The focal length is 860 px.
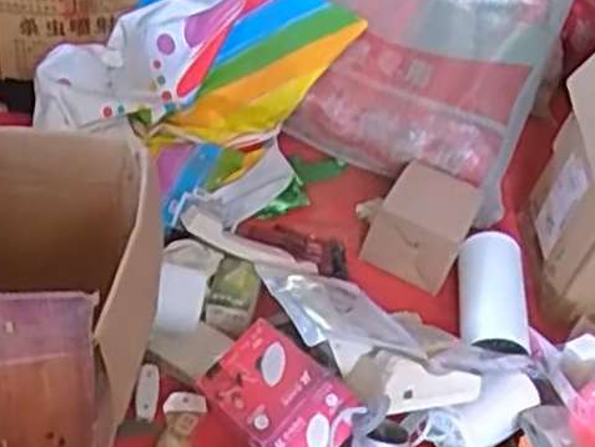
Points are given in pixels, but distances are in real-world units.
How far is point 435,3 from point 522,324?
457mm

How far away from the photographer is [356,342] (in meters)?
0.919

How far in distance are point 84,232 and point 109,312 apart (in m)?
0.200

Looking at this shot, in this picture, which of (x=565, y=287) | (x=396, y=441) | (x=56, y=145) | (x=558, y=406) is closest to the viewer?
(x=56, y=145)

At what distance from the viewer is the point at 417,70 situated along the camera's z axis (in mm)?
1173

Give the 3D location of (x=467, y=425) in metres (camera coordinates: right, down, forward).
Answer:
(0.177, 0.212, 0.935)

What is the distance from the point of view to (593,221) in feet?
3.395

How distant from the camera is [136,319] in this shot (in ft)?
2.180

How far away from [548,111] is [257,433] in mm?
839

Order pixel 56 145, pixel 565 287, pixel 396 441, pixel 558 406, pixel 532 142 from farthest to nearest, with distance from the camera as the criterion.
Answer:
pixel 532 142
pixel 565 287
pixel 558 406
pixel 396 441
pixel 56 145

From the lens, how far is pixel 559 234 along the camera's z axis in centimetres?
112.9

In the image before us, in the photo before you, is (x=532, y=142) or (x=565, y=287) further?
(x=532, y=142)

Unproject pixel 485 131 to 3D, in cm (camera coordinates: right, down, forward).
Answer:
(24.2, -11.9, 115.1)

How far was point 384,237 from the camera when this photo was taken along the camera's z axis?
113.2cm

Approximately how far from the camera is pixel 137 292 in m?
0.649

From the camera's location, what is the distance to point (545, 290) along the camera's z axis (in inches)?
44.86

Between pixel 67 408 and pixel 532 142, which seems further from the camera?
pixel 532 142

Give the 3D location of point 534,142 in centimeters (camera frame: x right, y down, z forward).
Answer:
(35.3, -12.1, 134.3)

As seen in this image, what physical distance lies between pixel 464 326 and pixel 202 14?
0.539m

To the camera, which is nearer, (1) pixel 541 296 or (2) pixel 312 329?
(2) pixel 312 329

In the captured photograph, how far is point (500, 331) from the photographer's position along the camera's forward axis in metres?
1.040

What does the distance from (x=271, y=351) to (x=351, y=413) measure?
0.349 ft

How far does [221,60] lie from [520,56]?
0.409 meters
